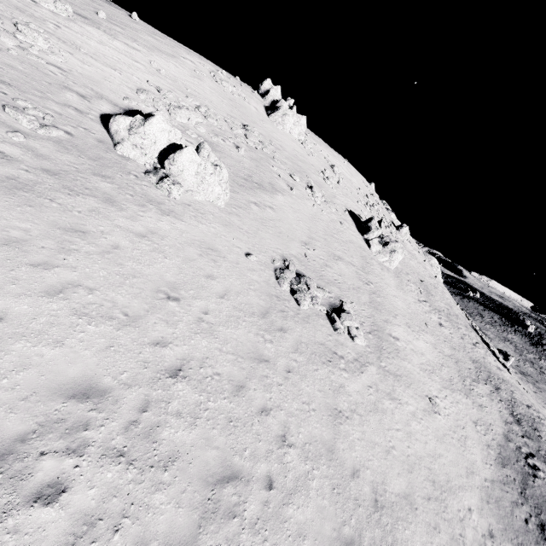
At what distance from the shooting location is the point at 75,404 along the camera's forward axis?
6.43m

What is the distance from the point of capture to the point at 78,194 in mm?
11000

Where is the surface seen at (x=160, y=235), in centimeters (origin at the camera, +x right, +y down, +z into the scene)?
(-498, -165, 1212)

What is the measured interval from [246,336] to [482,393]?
22741 millimetres

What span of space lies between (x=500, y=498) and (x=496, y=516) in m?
1.58

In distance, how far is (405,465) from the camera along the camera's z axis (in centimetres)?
1183

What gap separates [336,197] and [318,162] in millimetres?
7759

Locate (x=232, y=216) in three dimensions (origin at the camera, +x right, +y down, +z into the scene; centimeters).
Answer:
(-254, -356, 1712)

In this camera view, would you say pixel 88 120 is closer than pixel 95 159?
No

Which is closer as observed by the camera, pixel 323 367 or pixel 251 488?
pixel 251 488

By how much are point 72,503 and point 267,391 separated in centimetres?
597

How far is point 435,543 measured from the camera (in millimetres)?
9906

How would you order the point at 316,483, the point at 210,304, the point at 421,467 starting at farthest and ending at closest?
the point at 421,467, the point at 210,304, the point at 316,483

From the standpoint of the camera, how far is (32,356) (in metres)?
6.60

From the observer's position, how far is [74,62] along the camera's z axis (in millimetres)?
18031

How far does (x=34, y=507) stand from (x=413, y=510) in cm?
1201

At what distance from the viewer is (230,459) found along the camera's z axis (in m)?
7.62

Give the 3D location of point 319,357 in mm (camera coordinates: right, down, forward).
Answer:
(2245, 4098, 13180)

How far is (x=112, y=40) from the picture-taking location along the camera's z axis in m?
23.7

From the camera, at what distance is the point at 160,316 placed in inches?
372

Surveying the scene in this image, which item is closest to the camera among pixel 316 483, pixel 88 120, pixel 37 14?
pixel 316 483

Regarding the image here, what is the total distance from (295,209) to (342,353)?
46.5ft

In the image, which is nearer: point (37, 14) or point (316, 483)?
point (316, 483)
